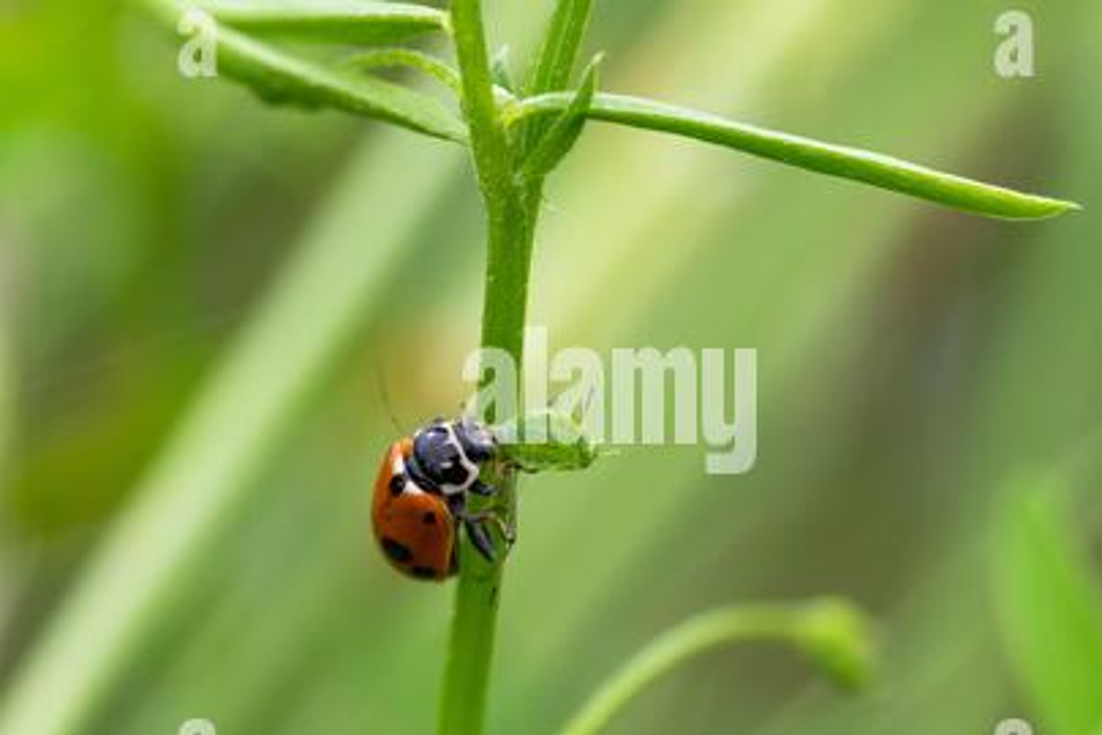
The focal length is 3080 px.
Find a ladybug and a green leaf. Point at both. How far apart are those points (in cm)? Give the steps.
Ladybug: at (433, 499), depth ~ 10.1 cm
Green leaf: at (812, 153), depth ~ 7.7 cm
Difference across the image ~ 1.4 cm
Depth difference = 10.1 - 7.7 = 2.4 cm
Straight-line distance = sqrt(difference across the image**2 + depth difference**2) = sqrt(1.4**2 + 2.4**2) = 2.8 cm
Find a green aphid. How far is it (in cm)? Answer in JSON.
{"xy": [545, 442], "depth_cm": 8.2}
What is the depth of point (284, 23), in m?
0.08
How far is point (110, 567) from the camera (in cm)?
14.2
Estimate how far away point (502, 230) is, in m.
0.08
